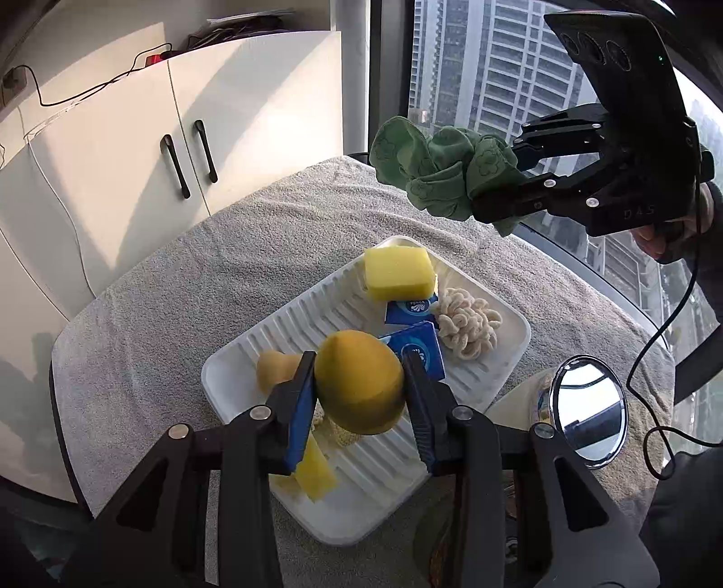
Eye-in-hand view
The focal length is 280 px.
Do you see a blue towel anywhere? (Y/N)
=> N
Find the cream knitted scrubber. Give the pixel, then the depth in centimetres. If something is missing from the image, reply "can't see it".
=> (468,324), 24 centimeters
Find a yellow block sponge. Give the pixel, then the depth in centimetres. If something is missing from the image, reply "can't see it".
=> (397,271), 26 centimeters
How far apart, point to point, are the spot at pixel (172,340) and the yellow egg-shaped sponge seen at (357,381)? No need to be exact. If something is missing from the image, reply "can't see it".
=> about 27 centimeters
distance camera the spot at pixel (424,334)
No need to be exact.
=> about 22 centimeters
